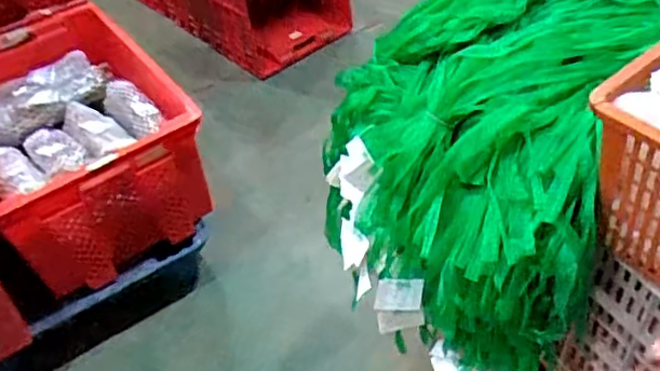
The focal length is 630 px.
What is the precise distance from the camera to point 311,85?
175.8 cm

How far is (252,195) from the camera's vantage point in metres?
1.486

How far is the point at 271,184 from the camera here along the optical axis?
5.206ft

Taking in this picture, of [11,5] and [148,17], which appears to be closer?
[11,5]

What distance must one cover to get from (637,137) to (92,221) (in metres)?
0.973

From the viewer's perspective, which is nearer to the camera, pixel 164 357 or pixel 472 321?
pixel 472 321

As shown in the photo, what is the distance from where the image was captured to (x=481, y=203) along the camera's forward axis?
2.221ft

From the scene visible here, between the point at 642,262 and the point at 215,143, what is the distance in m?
1.140

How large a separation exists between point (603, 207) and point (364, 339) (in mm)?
760

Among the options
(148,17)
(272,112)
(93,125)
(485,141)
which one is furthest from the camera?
(148,17)

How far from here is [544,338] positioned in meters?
0.701

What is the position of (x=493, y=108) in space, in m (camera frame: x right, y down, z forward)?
(0.178, -0.084, 0.678)

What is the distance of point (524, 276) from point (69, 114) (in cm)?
101.1

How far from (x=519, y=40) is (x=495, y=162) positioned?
0.459 ft

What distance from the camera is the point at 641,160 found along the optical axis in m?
0.559

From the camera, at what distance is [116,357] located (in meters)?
1.389

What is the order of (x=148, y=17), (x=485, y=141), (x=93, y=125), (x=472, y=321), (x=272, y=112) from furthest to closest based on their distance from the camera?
1. (x=148, y=17)
2. (x=272, y=112)
3. (x=93, y=125)
4. (x=472, y=321)
5. (x=485, y=141)

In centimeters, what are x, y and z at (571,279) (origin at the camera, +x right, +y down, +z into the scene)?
(25.3, 9.9, 65.4)

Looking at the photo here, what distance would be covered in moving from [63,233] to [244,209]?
374mm

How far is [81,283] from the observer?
4.161 ft

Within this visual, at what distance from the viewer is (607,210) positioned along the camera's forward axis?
2.117 feet

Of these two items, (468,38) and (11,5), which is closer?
(468,38)

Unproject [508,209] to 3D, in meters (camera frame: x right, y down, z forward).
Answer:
(0.188, 0.026, 0.661)
